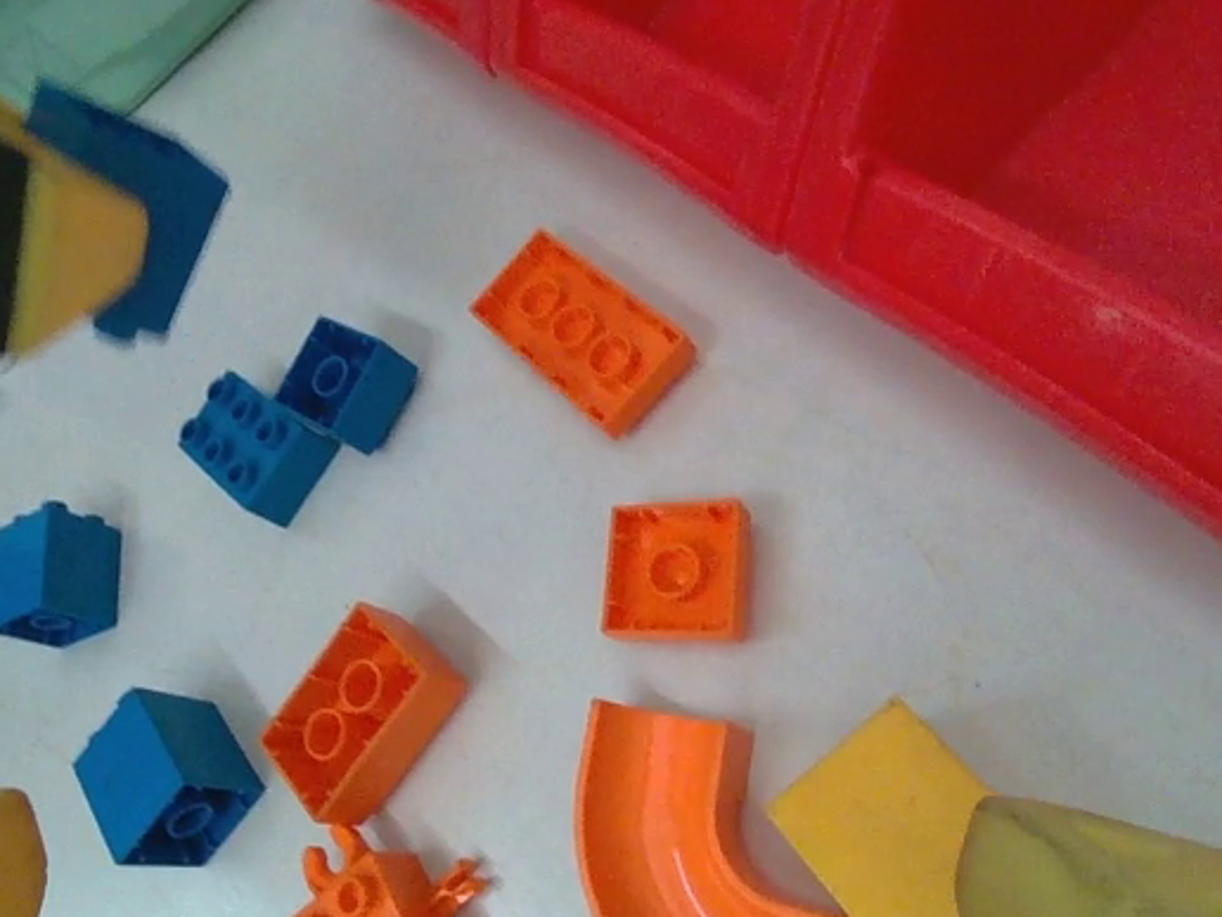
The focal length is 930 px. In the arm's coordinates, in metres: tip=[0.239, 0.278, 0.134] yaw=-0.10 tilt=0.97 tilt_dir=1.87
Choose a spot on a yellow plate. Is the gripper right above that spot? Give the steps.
Yellow plate: at (894, 828)
Spot straight below the gripper: (794, 871)
Gap right in the picture: about 0.025 m
Gap up in the picture: about 0.005 m
Picture right, in the arm's axes = (cos(yaw), sin(yaw)) = (cos(-0.10), sin(-0.10)) = (0.995, -0.100)
Picture up, in the arm's axes = (-sin(yaw), cos(yaw)) = (0.100, 0.995)
Move = gap right * picture right + gap up * picture up = 0.025 * (0.995, -0.100) + 0.005 * (0.100, 0.995) = (0.025, 0.002) m
New position = tip + move = (0.239, 0.278) + (0.025, 0.002) = (0.264, 0.280) m
Distance to move = sqrt(0.025^2 + 0.002^2) = 0.025 m
Lined up (within 0.02 m)? 0.025 >= 0.02, so no
